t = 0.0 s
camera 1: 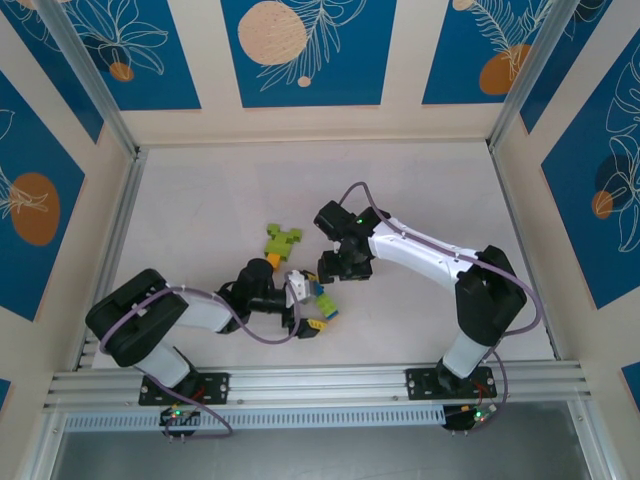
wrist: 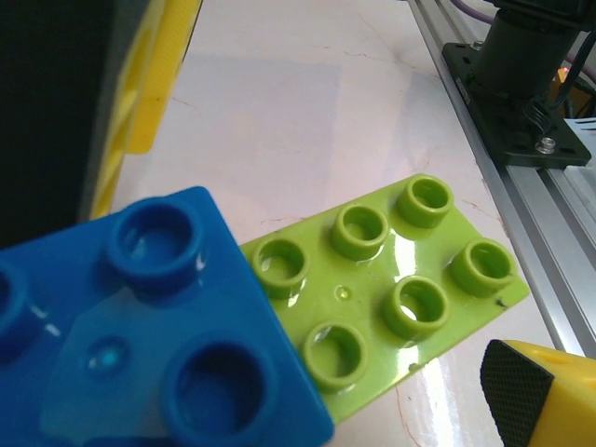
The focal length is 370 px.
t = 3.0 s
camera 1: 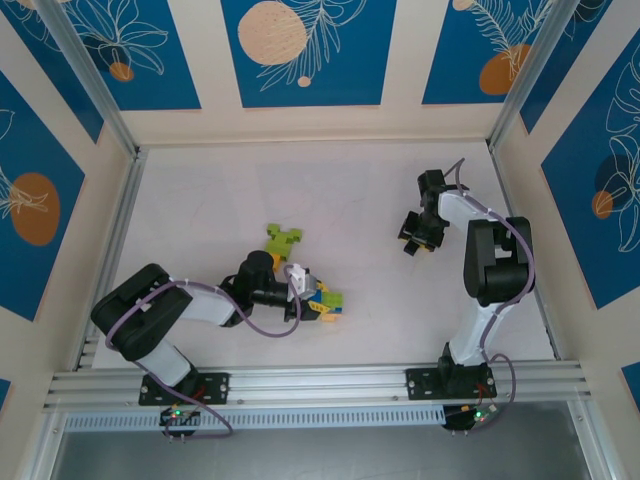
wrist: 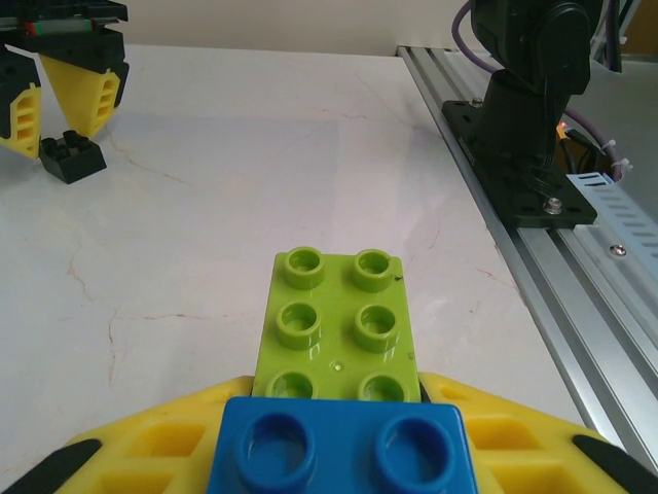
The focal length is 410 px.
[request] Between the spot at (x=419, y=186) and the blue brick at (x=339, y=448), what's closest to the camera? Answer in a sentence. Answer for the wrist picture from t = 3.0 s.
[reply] The blue brick at (x=339, y=448) is nearer the lens.
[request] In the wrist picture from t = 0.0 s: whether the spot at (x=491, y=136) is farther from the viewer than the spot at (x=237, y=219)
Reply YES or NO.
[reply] YES
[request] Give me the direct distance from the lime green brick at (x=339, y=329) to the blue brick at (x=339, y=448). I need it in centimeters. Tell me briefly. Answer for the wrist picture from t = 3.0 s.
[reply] Somewhere around 2.9 cm.
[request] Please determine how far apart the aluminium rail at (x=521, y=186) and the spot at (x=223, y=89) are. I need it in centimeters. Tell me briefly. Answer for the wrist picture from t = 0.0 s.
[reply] roughly 24.3 cm
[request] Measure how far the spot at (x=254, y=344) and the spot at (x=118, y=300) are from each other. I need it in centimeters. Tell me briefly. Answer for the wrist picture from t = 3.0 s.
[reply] Best guess: 8.1 cm.
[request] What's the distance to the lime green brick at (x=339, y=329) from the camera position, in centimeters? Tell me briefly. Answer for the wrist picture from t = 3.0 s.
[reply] About 8.2 cm from the camera.
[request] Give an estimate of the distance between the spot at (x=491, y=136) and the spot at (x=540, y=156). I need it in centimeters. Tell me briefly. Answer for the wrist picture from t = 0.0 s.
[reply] Straight line: 3.6 cm.
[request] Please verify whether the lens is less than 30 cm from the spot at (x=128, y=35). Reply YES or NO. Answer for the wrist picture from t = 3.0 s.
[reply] NO
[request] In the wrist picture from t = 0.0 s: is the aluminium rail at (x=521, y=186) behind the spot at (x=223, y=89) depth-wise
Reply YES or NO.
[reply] NO
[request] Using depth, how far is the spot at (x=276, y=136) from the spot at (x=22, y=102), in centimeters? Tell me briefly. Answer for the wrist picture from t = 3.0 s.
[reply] 18.3 cm
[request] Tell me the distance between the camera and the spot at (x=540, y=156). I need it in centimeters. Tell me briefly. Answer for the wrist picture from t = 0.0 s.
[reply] Looks like 25.9 cm.
